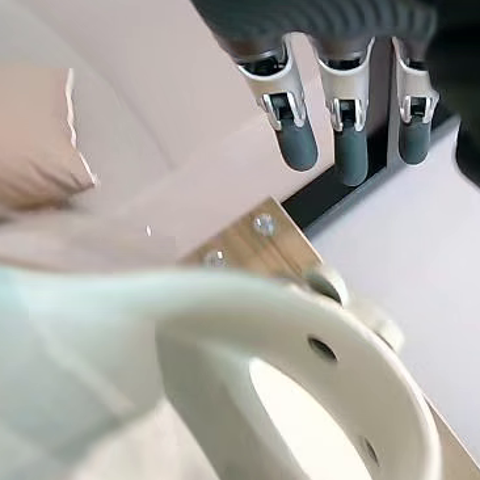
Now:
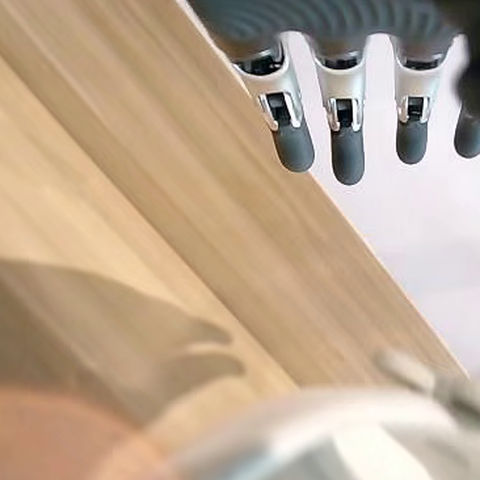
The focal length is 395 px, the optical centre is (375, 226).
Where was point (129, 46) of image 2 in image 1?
out of view
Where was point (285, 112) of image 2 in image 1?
on the gripper
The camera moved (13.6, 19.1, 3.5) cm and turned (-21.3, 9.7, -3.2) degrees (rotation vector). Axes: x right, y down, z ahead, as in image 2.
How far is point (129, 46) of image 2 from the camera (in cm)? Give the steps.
Same point in image 1: out of view, so can't triangulate
Depth ≈ 14.4 cm
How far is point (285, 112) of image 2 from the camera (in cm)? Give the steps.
Same point in image 1: it moves with the camera, so can't triangulate
Depth ≈ 11.5 cm
